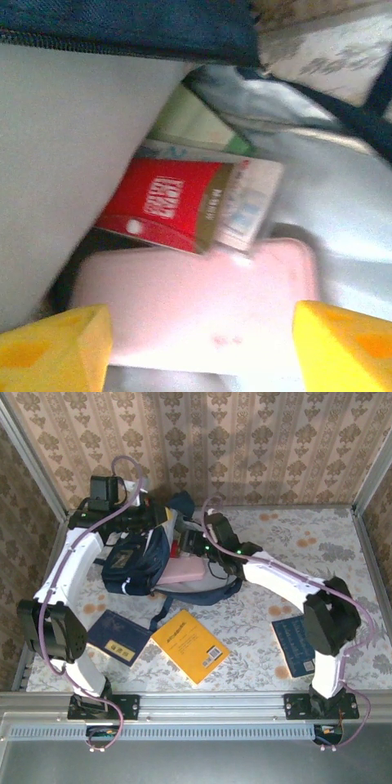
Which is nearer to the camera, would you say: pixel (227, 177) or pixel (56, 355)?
pixel (56, 355)

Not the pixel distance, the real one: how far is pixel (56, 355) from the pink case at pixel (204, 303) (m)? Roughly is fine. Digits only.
0.18

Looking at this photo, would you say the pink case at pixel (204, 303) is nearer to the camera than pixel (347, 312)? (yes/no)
No

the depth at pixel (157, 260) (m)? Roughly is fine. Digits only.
0.27

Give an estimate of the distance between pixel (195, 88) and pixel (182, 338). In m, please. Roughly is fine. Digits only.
0.24

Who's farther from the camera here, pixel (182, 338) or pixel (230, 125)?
pixel (230, 125)

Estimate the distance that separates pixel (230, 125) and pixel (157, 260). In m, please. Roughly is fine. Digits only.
0.15

